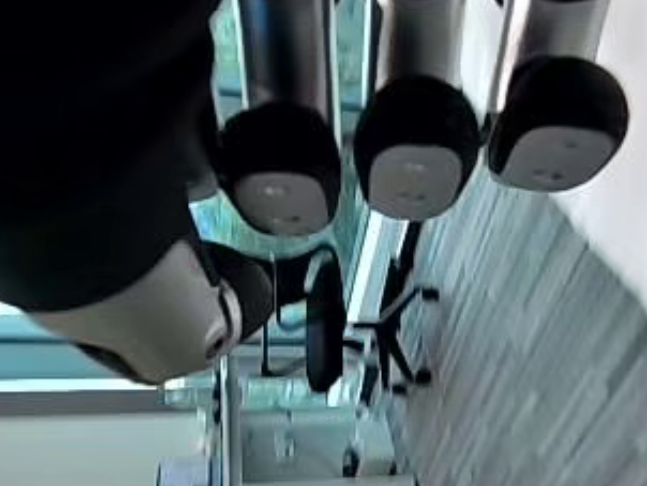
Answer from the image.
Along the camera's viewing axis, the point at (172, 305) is 10 centimetres out.
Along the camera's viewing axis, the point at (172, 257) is 9 centimetres out.
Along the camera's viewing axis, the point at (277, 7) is 11 centimetres out.
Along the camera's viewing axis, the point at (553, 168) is 12 centimetres out.
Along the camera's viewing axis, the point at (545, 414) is 156 centimetres out.
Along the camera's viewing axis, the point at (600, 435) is 135 centimetres out.
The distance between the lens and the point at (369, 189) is 13 centimetres.
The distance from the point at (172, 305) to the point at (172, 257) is 1 centimetre.
